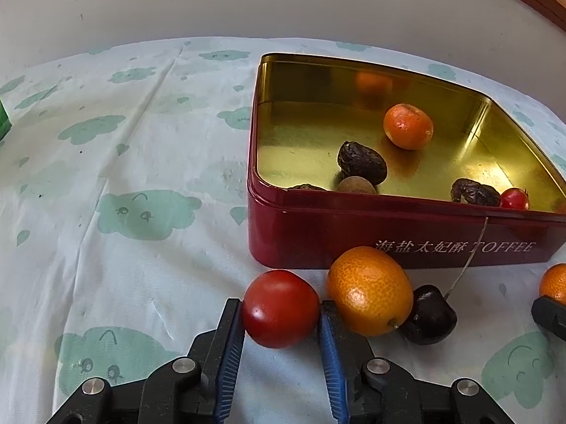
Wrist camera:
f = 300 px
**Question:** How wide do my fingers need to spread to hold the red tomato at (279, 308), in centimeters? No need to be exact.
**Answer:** 3 cm.

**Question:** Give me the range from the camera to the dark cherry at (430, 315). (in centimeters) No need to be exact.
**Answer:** 12 cm.

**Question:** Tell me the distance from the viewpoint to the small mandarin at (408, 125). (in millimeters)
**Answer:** 210 mm.

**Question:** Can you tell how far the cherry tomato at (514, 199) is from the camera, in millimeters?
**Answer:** 175 mm.

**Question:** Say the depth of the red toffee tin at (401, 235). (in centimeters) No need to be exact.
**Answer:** 13 cm.

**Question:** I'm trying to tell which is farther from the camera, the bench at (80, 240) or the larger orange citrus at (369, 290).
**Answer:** The bench.

